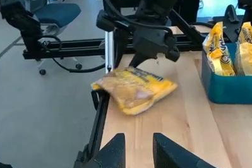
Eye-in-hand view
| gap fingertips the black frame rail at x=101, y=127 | 26.6 cm. |
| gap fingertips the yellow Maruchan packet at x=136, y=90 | 29.4 cm. |
